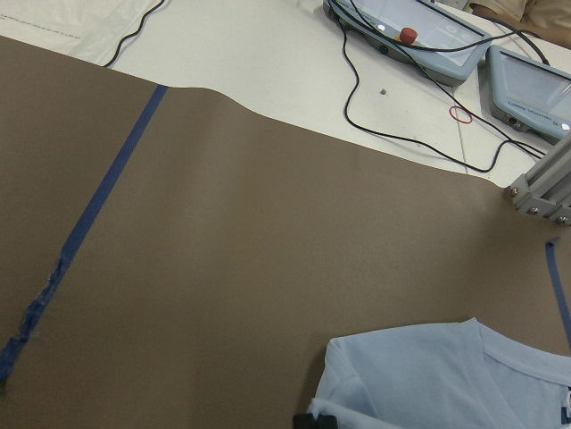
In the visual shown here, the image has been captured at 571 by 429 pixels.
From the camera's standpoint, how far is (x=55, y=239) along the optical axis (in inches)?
11.17

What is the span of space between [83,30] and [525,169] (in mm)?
700

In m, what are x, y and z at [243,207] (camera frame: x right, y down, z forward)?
(-0.035, -0.007, 0.340)

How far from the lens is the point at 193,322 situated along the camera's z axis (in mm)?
275

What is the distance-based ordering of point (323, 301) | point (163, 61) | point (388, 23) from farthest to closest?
point (388, 23)
point (163, 61)
point (323, 301)

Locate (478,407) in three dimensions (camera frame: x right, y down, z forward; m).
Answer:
(0.134, 0.132, 0.288)

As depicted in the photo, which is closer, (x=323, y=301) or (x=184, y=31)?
(x=323, y=301)

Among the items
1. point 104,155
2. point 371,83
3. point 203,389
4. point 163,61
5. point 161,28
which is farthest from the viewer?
point 371,83

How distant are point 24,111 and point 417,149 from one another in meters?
0.497

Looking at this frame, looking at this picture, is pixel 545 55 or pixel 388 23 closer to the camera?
pixel 388 23

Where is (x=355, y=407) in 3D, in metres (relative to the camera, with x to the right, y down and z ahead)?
(0.044, 0.119, 0.260)

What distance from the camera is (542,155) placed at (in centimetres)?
69.0

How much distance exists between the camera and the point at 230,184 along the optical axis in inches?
13.81

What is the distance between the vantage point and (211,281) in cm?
29.5

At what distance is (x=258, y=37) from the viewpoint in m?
0.688

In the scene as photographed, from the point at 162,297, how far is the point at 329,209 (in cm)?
15.9

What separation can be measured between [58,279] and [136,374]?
82mm

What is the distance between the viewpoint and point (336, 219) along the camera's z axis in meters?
0.358

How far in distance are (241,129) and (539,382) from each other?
32.4 cm

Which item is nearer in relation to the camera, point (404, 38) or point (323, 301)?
point (323, 301)

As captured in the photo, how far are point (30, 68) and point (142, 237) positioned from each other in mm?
206

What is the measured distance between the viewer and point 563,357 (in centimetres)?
33.1

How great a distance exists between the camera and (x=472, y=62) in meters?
0.759
